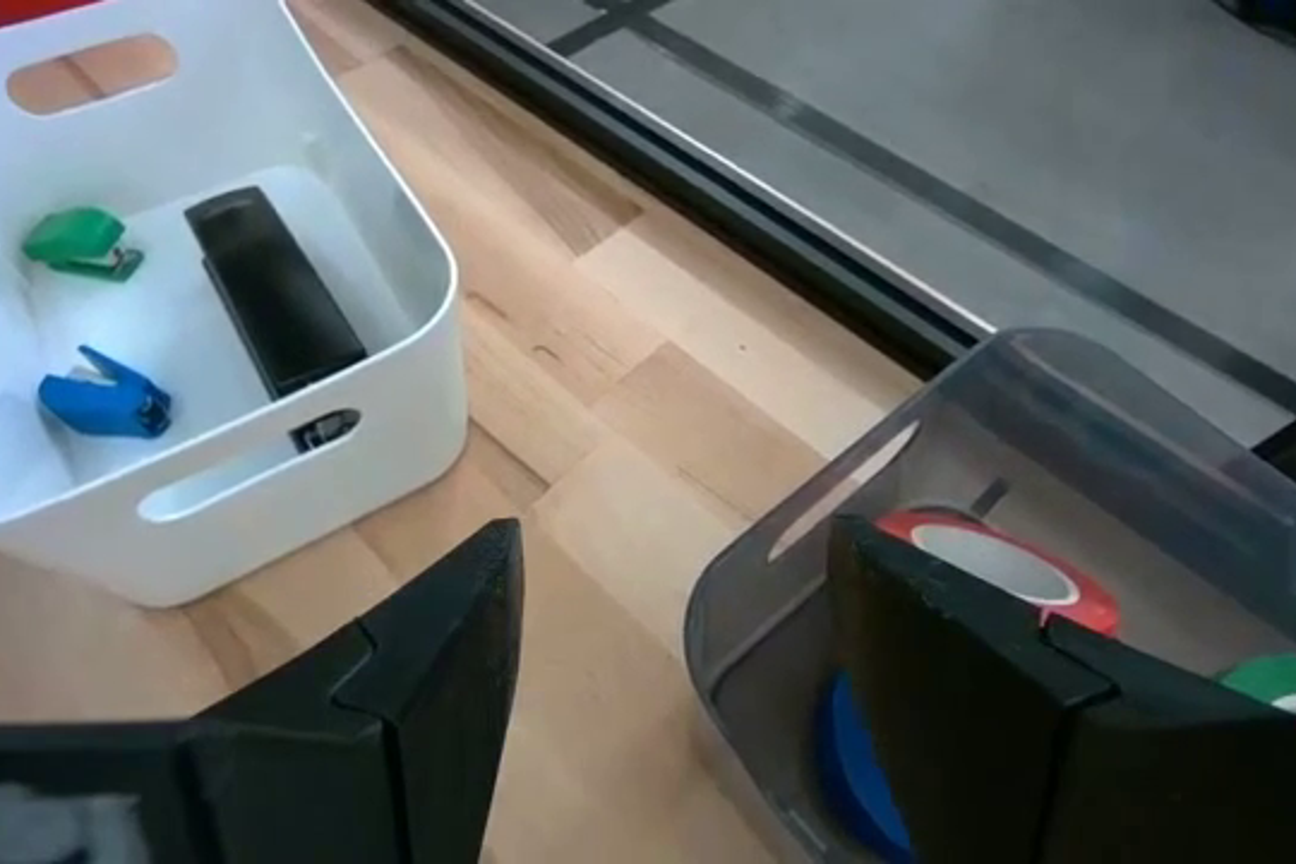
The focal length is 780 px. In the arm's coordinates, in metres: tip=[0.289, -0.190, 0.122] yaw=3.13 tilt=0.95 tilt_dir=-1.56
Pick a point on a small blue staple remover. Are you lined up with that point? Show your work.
Small blue staple remover: at (111, 406)
Spot straight below the gripper: (667, 760)
Offset right in the picture ≈ -0.181 m
Offset up in the picture ≈ 0.103 m
Picture right, in the arm's axes = (cos(yaw), sin(yaw)) = (cos(3.13), sin(3.13)) = (-1.000, 0.012)
Picture up, in the arm's axes = (-sin(yaw), cos(yaw)) = (-0.012, -1.000)
Move = offset right * picture right + offset up * picture up = -0.181 * (-1.000, 0.012) + 0.103 * (-0.012, -1.000) = (0.180, -0.105) m
Target = tip + move = (0.289, -0.190) + (0.180, -0.105) = (0.469, -0.295) m
Length of the move = sqrt(0.180^2 + (-0.105)^2) = 0.208 m
Lined up (within 0.02 m)? 0.208 >= 0.02, so no
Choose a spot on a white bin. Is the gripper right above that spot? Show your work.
White bin: at (166, 541)
Spot straight below the gripper: (667, 760)
Offset right in the picture ≈ -0.132 m
Offset up in the picture ≈ 0.043 m
Picture right, in the arm's axes = (cos(yaw), sin(yaw)) = (cos(3.13), sin(3.13)) = (-1.000, 0.012)
Picture up, in the arm's axes = (-sin(yaw), cos(yaw)) = (-0.012, -1.000)
Move = offset right * picture right + offset up * picture up = -0.132 * (-1.000, 0.012) + 0.043 * (-0.012, -1.000) = (0.131, -0.045) m
Target = tip + move = (0.289, -0.190) + (0.131, -0.045) = (0.420, -0.235) m
Length of the move = sqrt(0.131^2 + (-0.045)^2) = 0.139 m
Lined up (within 0.02 m)? 0.139 >= 0.02, so no
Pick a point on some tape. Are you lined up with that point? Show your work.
Tape: at (992, 555)
Spot straight below the gripper: (667, 760)
Offset right in the picture ≈ 0.087 m
Offset up in the picture ≈ 0.044 m
Picture right, in the arm's axes = (cos(yaw), sin(yaw)) = (cos(3.13), sin(3.13)) = (-1.000, 0.012)
Picture up, in the arm's axes = (-sin(yaw), cos(yaw)) = (-0.012, -1.000)
Move = offset right * picture right + offset up * picture up = 0.087 * (-1.000, 0.012) + 0.044 * (-0.012, -1.000) = (-0.088, -0.043) m
Target = tip + move = (0.289, -0.190) + (-0.088, -0.043) = (0.201, -0.233) m
Length of the move = sqrt((-0.088)^2 + (-0.043)^2) = 0.098 m
Lined up (within 0.02 m)? 0.098 >= 0.02, so no
